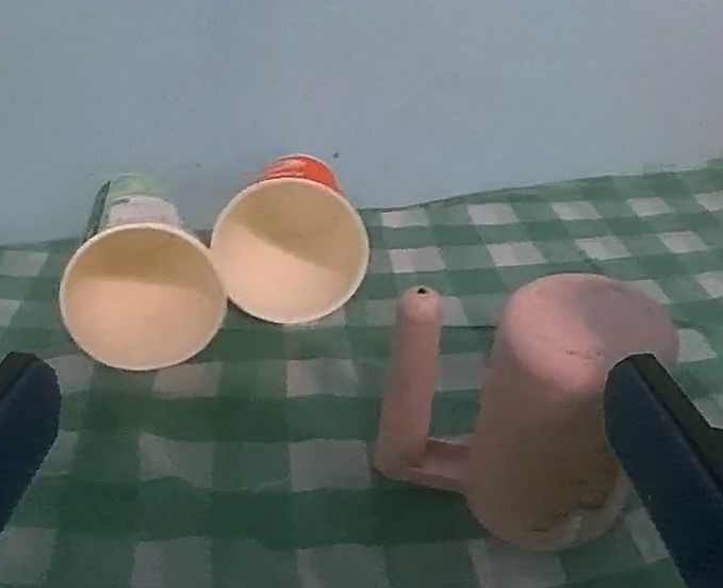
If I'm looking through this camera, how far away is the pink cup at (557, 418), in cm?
~21.5 centimeters

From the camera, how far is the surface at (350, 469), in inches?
~11.6 inches

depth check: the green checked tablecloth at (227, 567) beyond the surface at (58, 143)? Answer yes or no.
No

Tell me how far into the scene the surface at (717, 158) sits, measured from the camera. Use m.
~0.557 meters

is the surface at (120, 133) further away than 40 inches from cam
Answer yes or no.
No

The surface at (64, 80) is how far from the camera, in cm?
~40.1 centimeters

